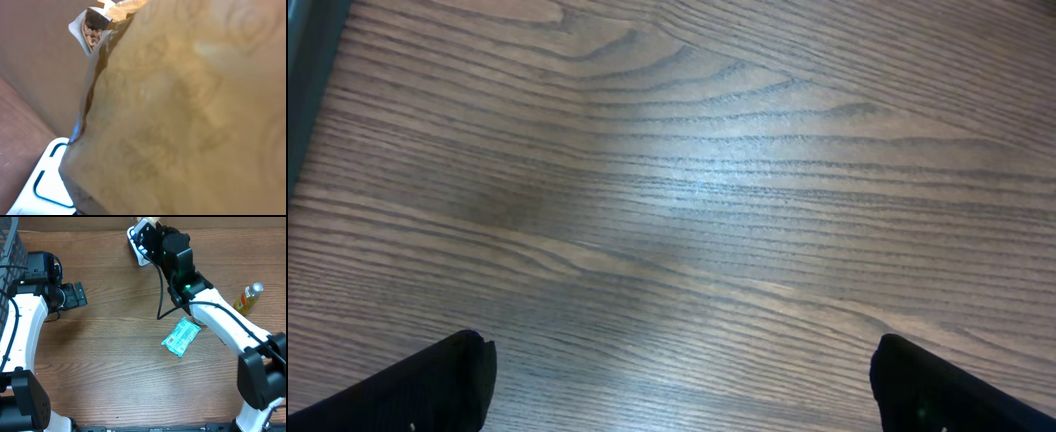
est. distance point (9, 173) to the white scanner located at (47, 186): 0.092 m.
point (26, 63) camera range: 0.401 m.
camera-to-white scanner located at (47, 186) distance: 0.270 m.
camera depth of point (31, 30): 0.368 m.
